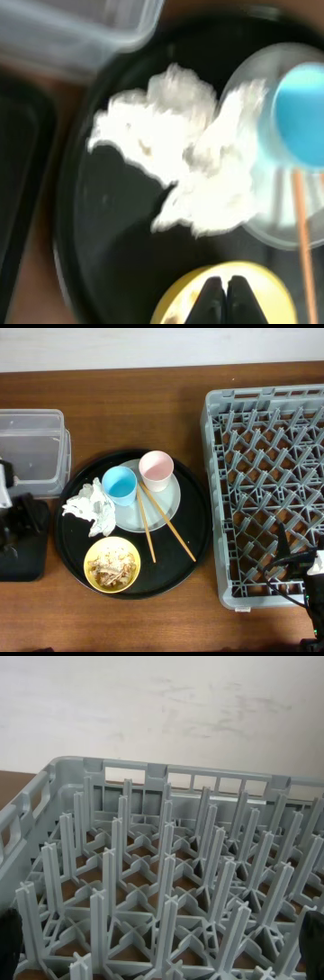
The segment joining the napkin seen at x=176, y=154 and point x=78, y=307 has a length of 12.8 centimeters.
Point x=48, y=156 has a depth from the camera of 29.0 centimeters.
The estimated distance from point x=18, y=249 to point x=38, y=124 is 8.6 centimeters.
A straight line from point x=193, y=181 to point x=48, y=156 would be 10.8 centimeters long.
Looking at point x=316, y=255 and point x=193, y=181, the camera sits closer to point x=193, y=181.
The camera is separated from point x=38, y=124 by 29.1 centimeters.
